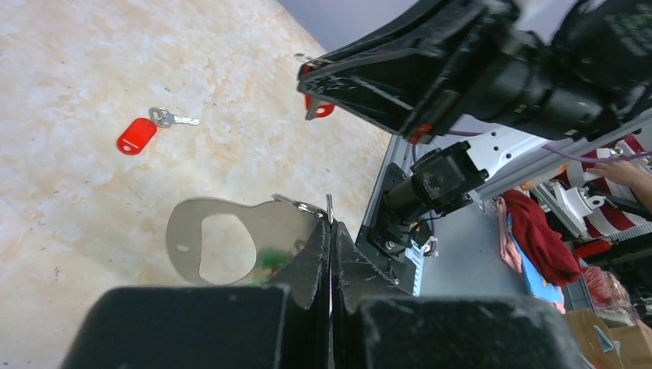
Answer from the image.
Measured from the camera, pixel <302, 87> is 0.221 m away.
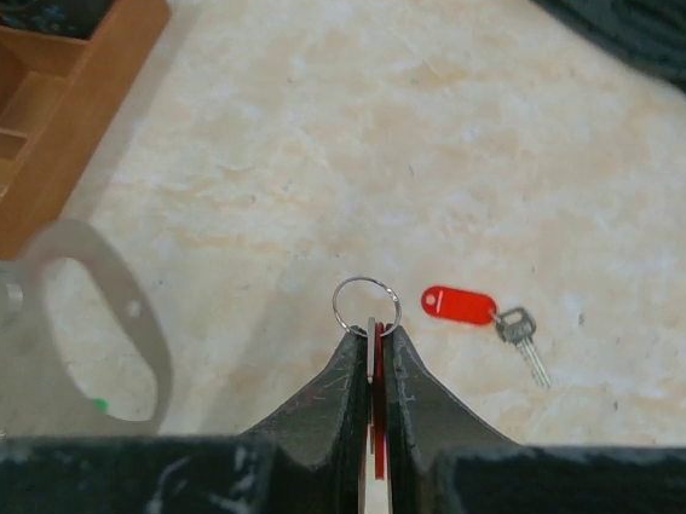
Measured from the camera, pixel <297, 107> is 0.417 m away.
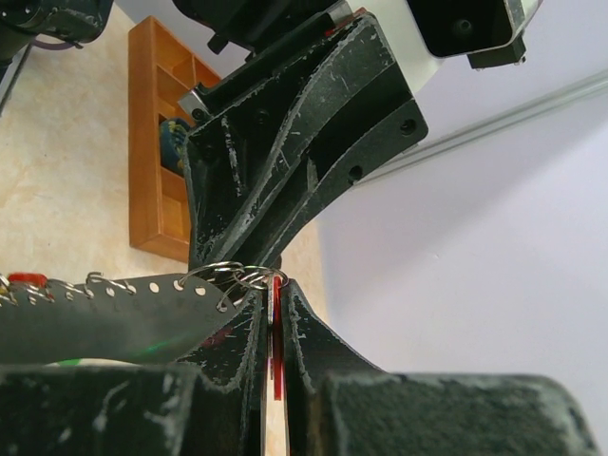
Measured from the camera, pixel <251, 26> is 0.257 m away.
